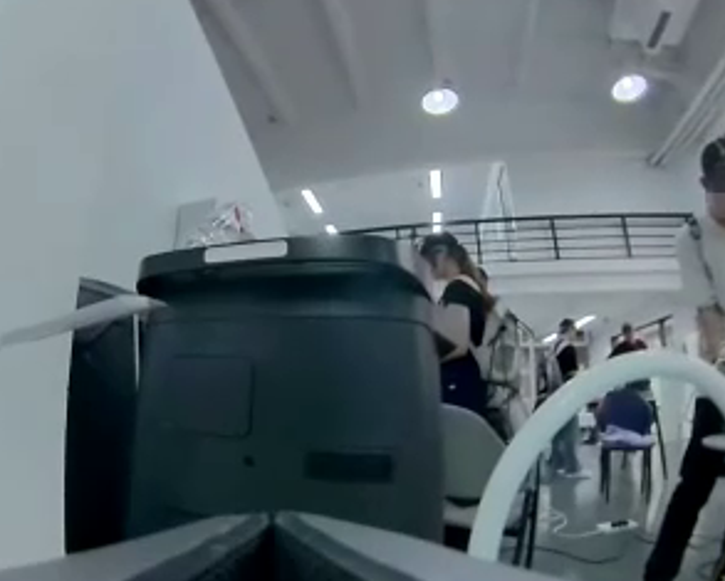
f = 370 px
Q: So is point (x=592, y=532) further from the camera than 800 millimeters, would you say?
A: Yes
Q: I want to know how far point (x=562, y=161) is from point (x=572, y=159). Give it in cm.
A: Best guess: 17 centimeters.
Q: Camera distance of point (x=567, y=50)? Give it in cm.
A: Depth: 458 centimeters.
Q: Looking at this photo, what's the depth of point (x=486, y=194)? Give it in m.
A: 6.02 meters or so.
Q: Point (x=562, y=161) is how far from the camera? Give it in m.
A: Approximately 5.61 meters.
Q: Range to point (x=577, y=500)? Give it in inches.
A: Point (x=577, y=500) sits about 97 inches away.
